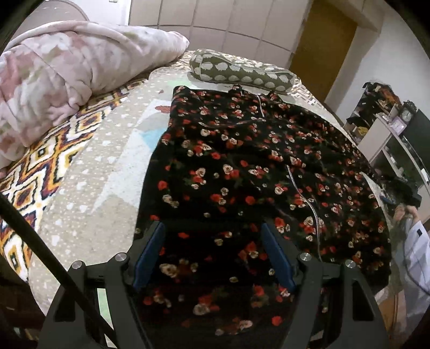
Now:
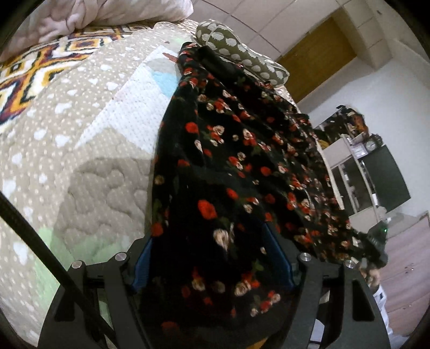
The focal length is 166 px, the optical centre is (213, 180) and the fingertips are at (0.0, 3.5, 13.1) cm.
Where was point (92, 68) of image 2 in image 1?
[97, 146]
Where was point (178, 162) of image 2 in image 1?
[150, 217]
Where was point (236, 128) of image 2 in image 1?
[217, 165]
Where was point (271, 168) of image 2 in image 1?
[255, 196]
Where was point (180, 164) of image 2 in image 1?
[151, 219]
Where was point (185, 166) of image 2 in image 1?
[155, 220]
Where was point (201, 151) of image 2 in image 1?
[171, 202]
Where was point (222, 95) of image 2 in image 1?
[201, 135]
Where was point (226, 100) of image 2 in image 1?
[207, 139]
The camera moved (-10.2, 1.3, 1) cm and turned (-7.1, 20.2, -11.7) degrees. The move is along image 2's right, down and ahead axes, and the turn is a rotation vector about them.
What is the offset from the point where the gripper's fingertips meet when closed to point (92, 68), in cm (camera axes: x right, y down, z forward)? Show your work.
Same point in image 1: (97, 146)
Lens distortion: noticeable, but triangulation still works here
With the camera's turn undone = (97, 146) rotated by (7.1, -20.2, 11.7) degrees = (-18, 61)
Disparity in x = -18 - 92 = -110 px
Pixels from centre = -18 - 213 = -231 px
Depth = (focal length * move right - pixels from centre * move ahead) / disparity = (166 * (-10.2) - (-231) * 1) / (-110) = (-1693.2 - (-231)) / (-110) = -1462.2 / (-110) = 13.3 cm
Right of the camera: about -15.7 cm
Down from the camera: about -14.5 cm
From the fingertips = (right, down, depth) - fingertips = (-15.7, -14.5, 13.3) - (0.0, 3.5, 13.1) = (-15.7, -18.0, 0.2) cm
Is that point where the fingertips would close? no
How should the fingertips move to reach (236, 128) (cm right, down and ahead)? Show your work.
Same point in image 1: (217, 165)
Lens distortion: small
With the camera's turn undone = (217, 165) rotated by (7.1, -20.2, 11.7) degrees = (162, 137)
Disparity in x = 162 - 236 = -74 px
Pixels from centre = 162 - 213 = -51 px
Depth = (focal length * move right - pixels from centre * move ahead) / disparity = (166 * (-10.2) - (-51) * 1) / (-74) = (-1693.2 - (-51)) / (-74) = -1642.2 / (-74) = 22.2 cm
Right of the camera: about 3.2 cm
Down from the camera: about -7.2 cm
From the fingertips = (right, down, depth) - fingertips = (3.2, -7.2, 22.2) - (0.0, 3.5, 13.1) = (3.2, -10.7, 9.1) cm
Is that point where the fingertips would close? no
